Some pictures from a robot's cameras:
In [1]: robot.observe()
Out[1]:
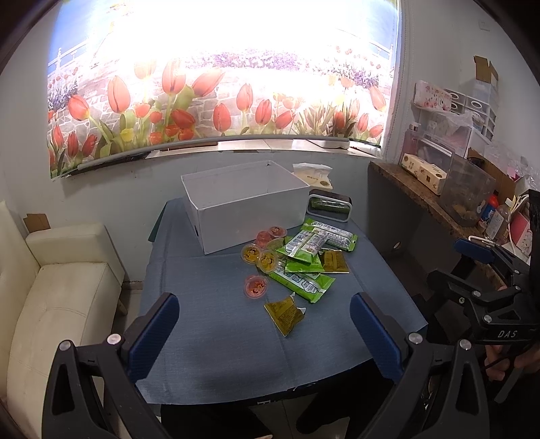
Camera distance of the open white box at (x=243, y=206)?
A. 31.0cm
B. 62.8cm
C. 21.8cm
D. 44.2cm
D

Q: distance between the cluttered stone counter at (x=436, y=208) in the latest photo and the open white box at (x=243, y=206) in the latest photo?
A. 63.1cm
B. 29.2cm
A

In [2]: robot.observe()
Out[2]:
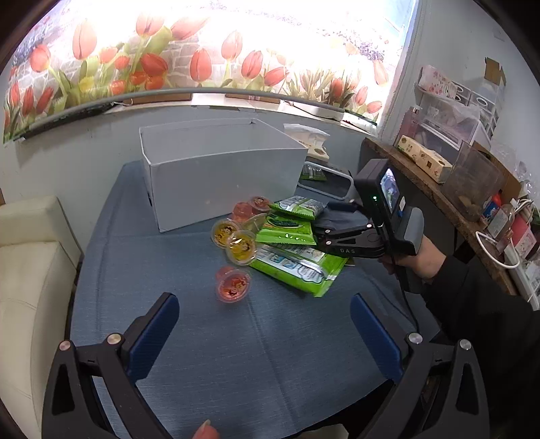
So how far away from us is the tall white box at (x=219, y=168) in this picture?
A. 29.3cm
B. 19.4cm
A

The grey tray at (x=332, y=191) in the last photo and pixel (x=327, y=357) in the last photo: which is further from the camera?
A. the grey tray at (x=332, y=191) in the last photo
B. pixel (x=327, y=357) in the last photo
A

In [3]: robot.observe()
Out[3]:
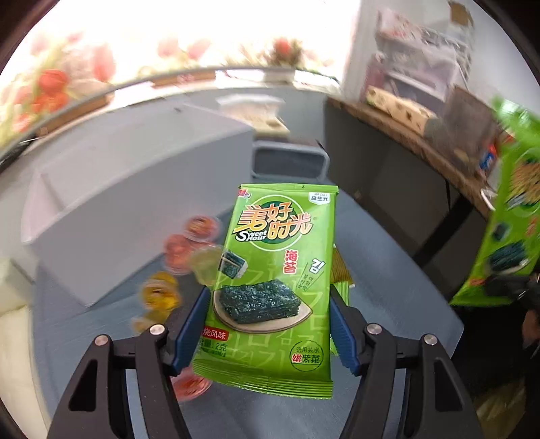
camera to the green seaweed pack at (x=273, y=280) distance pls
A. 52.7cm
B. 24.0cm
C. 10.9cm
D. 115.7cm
C

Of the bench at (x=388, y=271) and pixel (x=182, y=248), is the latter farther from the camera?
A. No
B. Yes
A

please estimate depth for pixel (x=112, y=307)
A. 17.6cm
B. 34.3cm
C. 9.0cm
A

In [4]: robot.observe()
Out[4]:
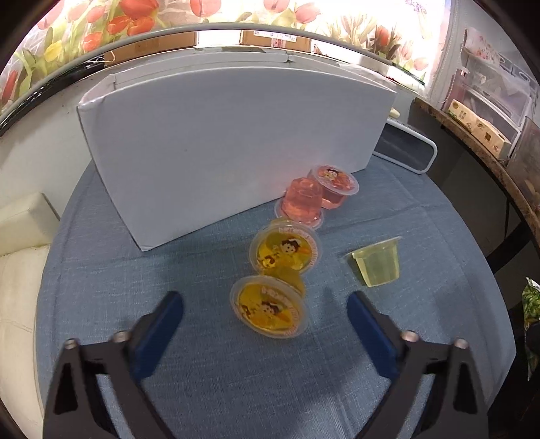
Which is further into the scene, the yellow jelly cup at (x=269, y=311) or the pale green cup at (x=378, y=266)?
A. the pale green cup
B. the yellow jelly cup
A

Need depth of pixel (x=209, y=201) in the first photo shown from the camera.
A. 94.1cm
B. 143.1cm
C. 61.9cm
C

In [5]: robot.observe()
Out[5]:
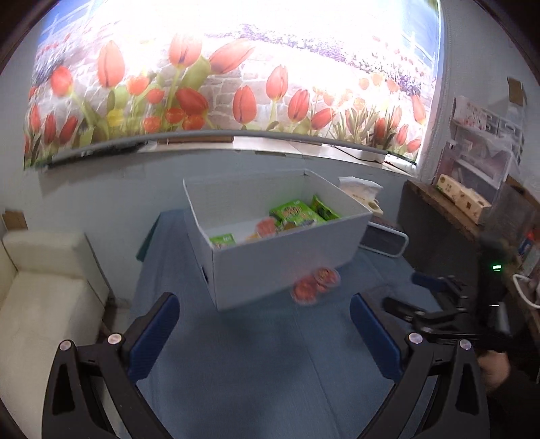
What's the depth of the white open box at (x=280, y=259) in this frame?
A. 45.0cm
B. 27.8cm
B

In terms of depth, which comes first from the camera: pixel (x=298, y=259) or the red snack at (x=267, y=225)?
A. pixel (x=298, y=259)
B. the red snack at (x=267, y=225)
A

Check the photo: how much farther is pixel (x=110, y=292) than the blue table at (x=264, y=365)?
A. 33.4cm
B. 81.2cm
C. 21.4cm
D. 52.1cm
D

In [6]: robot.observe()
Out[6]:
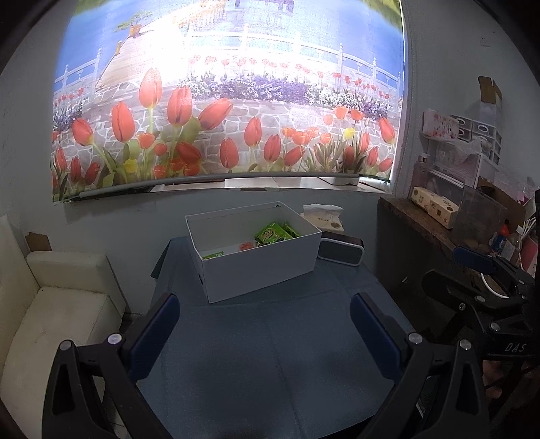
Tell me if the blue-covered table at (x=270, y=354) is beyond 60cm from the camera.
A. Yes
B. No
B

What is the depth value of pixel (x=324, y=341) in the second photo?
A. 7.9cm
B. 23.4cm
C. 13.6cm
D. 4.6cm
B

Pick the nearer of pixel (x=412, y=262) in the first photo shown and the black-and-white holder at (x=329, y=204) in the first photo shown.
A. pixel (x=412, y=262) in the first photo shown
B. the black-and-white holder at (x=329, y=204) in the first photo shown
B

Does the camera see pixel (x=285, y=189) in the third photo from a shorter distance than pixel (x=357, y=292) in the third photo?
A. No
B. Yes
B

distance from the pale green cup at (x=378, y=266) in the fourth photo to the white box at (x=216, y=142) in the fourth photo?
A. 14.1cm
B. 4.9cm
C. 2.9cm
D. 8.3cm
A

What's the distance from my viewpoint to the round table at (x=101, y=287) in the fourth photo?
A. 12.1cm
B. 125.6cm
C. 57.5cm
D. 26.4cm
A

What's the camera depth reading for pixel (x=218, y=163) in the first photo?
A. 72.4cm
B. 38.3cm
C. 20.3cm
A

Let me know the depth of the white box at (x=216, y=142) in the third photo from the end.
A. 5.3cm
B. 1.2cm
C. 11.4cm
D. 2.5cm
C

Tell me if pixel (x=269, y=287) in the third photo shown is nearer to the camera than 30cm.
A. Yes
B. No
A

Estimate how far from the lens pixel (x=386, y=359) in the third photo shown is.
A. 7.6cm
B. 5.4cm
B

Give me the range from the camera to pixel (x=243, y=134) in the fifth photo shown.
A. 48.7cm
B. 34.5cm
A

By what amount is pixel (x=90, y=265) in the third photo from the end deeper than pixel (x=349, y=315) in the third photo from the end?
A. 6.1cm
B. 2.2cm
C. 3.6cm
B

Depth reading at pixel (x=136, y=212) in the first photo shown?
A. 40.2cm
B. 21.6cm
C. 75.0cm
C

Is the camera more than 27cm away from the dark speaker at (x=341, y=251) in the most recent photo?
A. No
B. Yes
B

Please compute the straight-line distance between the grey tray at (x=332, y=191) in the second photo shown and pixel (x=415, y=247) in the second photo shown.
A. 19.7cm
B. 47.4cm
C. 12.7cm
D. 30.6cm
D

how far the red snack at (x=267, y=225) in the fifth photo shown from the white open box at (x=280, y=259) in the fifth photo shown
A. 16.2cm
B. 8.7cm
A

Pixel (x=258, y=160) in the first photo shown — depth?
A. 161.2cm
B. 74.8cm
B

